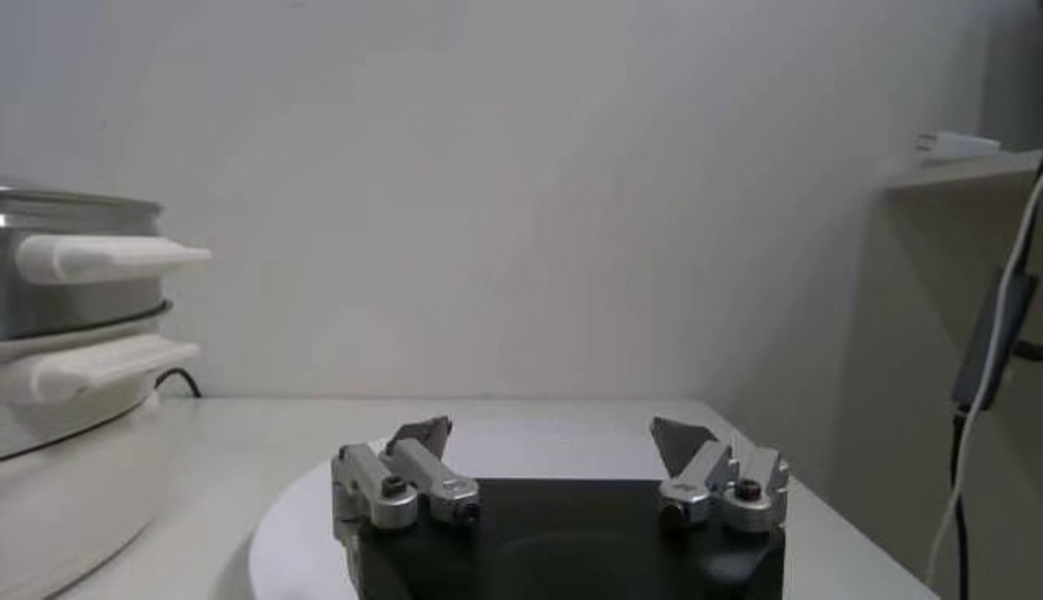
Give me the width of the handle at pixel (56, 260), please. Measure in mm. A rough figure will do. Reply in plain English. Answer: The width of the handle at pixel (56, 260) is 24 millimetres.
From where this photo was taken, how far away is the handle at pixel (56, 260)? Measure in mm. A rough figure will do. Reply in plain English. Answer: The handle at pixel (56, 260) has a depth from the camera of 260 millimetres.
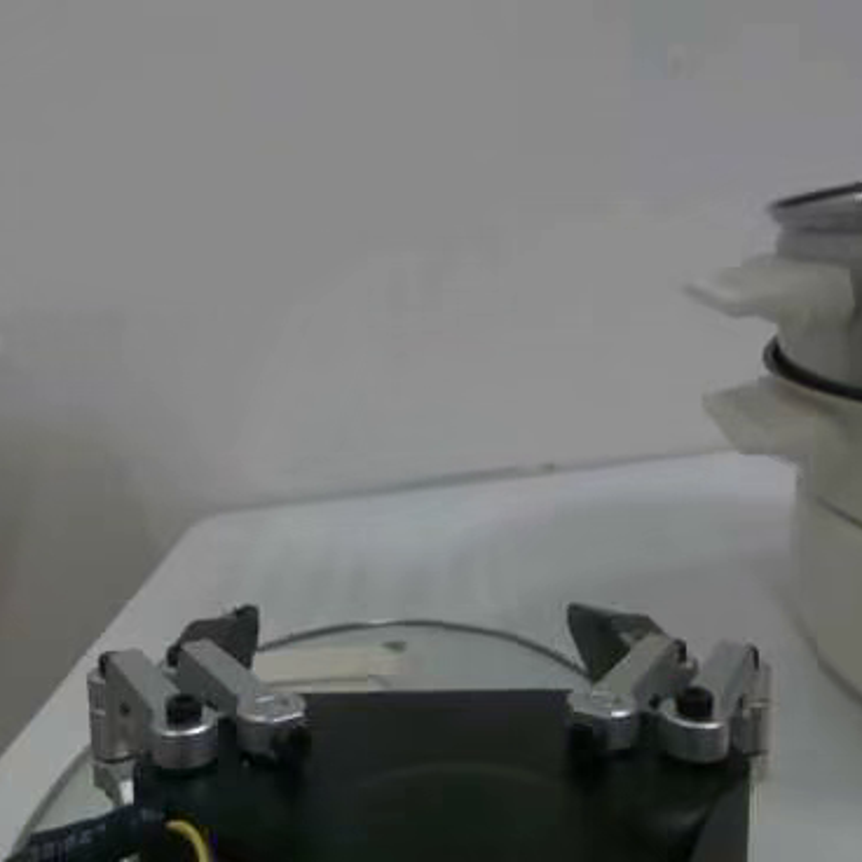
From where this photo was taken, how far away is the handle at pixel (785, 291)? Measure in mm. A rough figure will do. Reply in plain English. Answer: The handle at pixel (785, 291) has a depth from the camera of 295 millimetres.
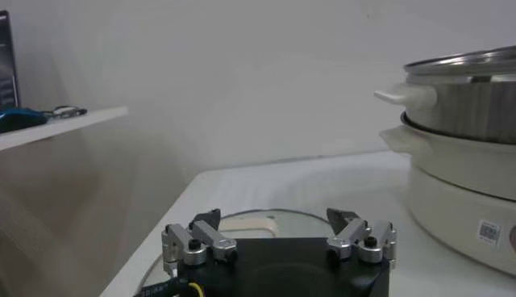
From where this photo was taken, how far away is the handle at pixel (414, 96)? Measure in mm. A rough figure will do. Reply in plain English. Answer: The handle at pixel (414, 96) has a depth from the camera of 290 millimetres.
